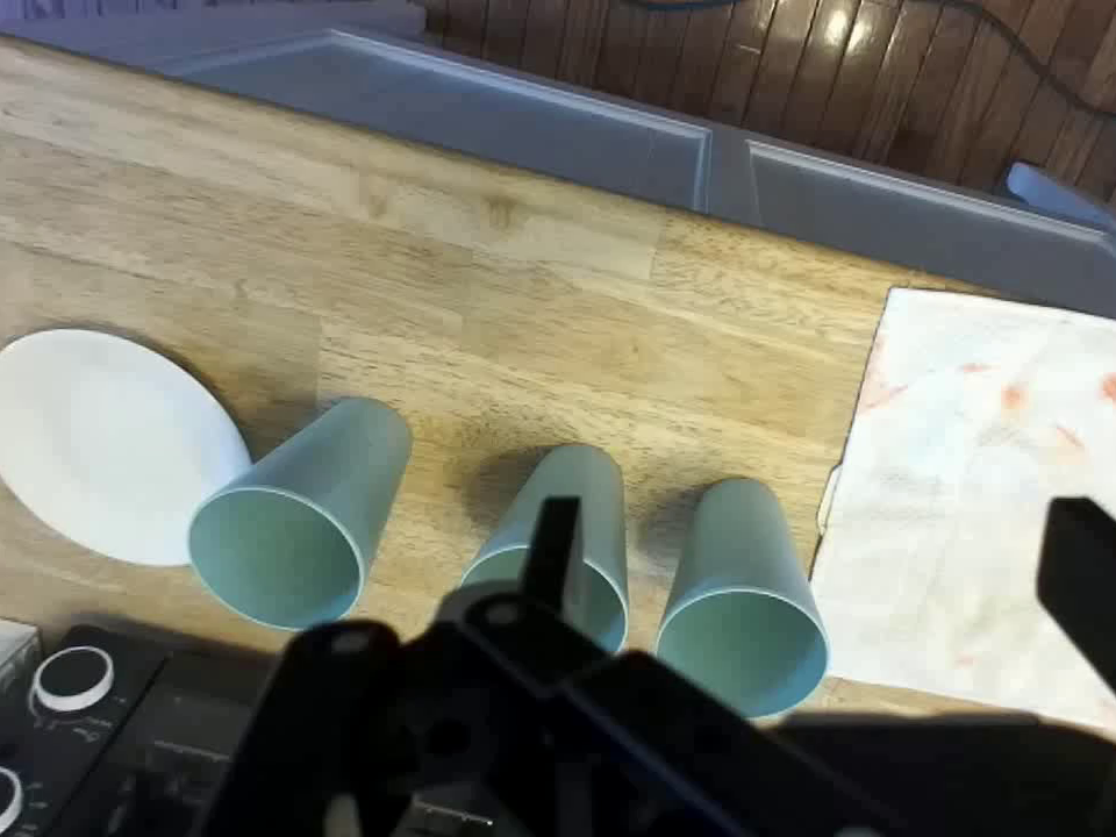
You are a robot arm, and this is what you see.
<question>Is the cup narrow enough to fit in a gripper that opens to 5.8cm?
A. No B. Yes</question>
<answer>A</answer>
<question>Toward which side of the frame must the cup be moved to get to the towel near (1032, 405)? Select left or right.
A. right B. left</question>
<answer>A</answer>
